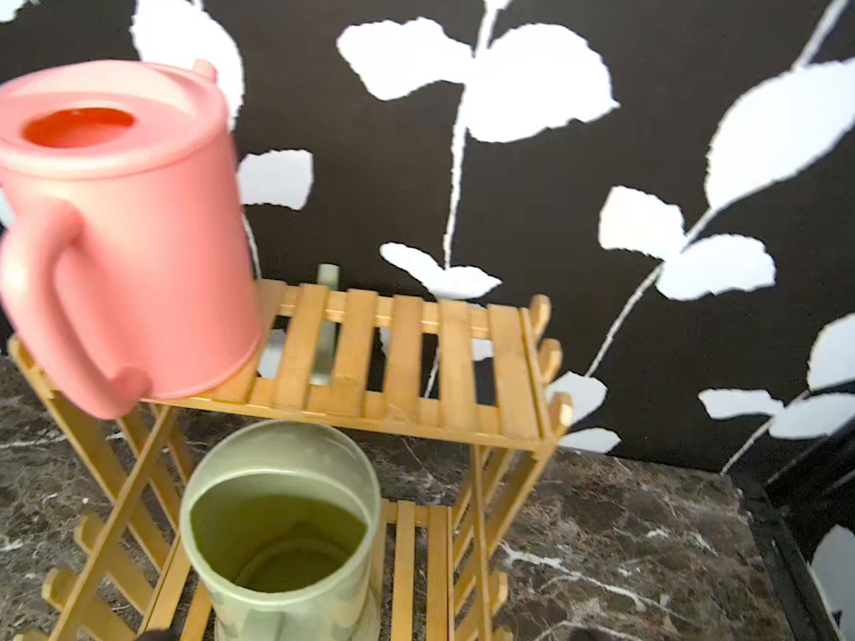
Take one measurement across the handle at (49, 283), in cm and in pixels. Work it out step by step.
Actual span: about 7.8 cm
Edges: (25, 208), (90, 413)
Span in pixels = sqrt((90 - 25)^2 + (413 - 208)^2) = 215 px
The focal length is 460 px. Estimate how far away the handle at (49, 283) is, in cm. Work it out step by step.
Distance = focal length * actual span / span in pixels = 460 * 7.8 / 215 = 16.7 cm
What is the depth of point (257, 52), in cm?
34.8
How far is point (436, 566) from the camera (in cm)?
46.3
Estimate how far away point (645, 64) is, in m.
0.319
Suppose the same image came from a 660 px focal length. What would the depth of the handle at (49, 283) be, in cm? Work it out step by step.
Distance = focal length * actual span / span in pixels = 660 * 7.8 / 215 = 23.9 cm
